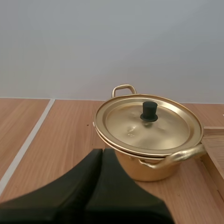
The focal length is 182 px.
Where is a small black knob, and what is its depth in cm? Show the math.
Location: (148, 110)
Edge pixels: (149, 101), (149, 121)
Size in the image = 121 - 101 = 20 px
Real size ~ 3.2 cm
Depth = focal length * real size / size in the image = 182 * 3.2 / 20 = 29.1 cm
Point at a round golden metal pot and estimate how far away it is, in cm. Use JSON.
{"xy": [150, 170], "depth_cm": 24.5}
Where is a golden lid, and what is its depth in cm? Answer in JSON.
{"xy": [176, 129], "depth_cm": 27.3}
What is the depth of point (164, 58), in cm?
44.3
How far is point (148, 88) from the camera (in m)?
0.482
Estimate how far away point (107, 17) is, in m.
0.389
